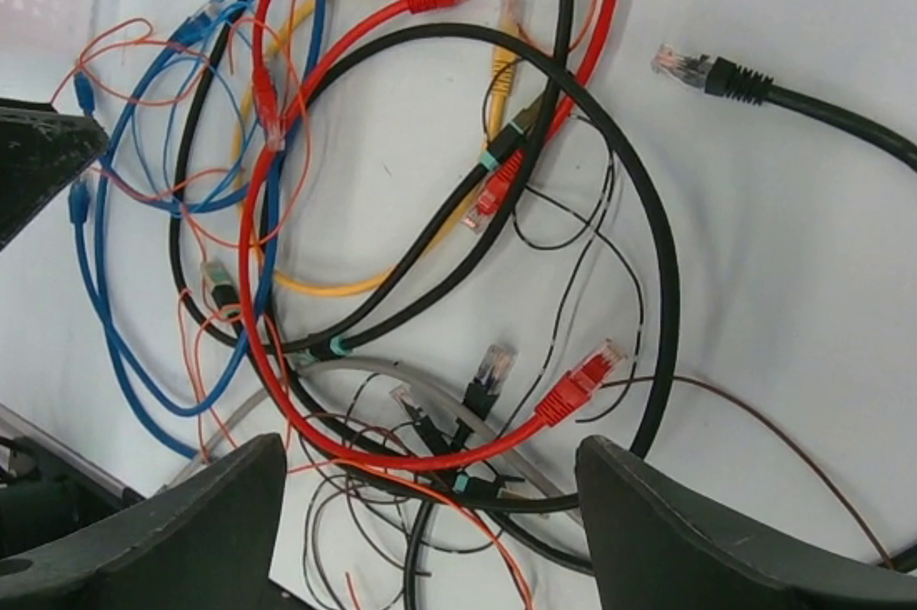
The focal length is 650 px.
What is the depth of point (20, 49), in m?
0.443
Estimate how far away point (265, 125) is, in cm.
35.1
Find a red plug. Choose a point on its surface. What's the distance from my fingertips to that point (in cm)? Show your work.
Where the fingertips would meet: at (428, 447), depth ≈ 14.9 cm
Red plug: at (577, 387), depth ≈ 25.7 cm
Ahead = object depth − fingertip depth = 25.7 − 14.9 = 10.8 cm
Right of the fingertips ≈ 5.8 cm
Down from the fingertips ≈ -1.1 cm
Distance = √(ahead² + right² + down²) = √(10.8² + 5.8² + (-1.1)²) = 12.3 cm
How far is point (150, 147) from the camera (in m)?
0.453
